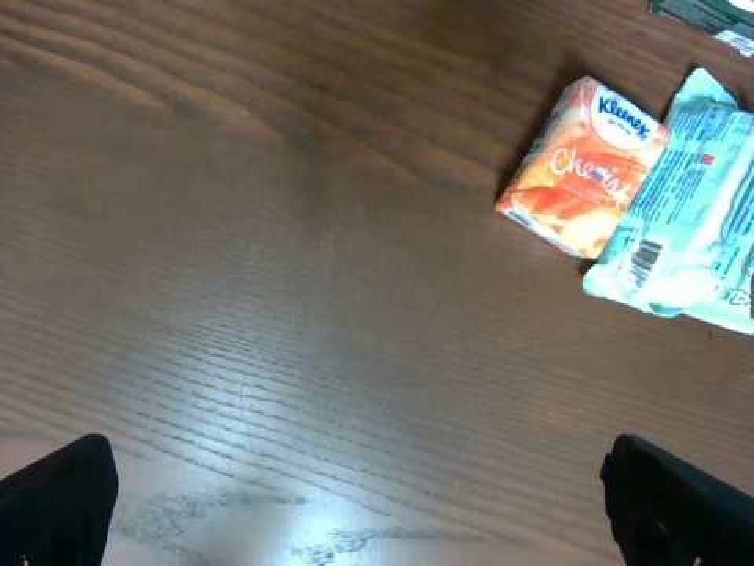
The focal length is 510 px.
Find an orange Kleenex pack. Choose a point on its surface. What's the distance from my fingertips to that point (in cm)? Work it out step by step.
Where the fingertips would meet: at (349, 465), depth ≈ 9.5 cm
Orange Kleenex pack: at (597, 148), depth ≈ 24.0 cm
Ahead = object depth − fingertip depth = 24.0 − 9.5 = 14.5 cm
Right of the fingertips ≈ 11.6 cm
Down from the fingertips ≈ -9.8 cm
Distance = √(ahead² + right² + down²) = √(14.5² + 11.6² + (-9.8)²) = 21.0 cm
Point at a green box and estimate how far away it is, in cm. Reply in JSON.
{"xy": [751, 24], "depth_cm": 24.8}
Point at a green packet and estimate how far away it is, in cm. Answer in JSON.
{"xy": [674, 268], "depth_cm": 24.8}
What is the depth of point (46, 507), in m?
0.079
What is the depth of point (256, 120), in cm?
25.8
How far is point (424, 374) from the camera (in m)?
0.277
